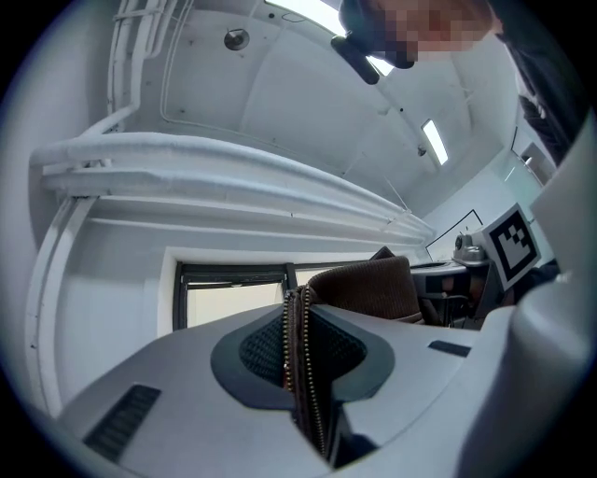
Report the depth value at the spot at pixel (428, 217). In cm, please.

around 247.4 cm

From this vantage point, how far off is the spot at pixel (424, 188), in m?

around 2.518 m

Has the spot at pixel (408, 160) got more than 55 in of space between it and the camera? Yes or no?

yes

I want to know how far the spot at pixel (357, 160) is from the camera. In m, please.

around 2.006 m

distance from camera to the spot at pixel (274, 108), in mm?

around 1282 mm

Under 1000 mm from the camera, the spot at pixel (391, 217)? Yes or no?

no

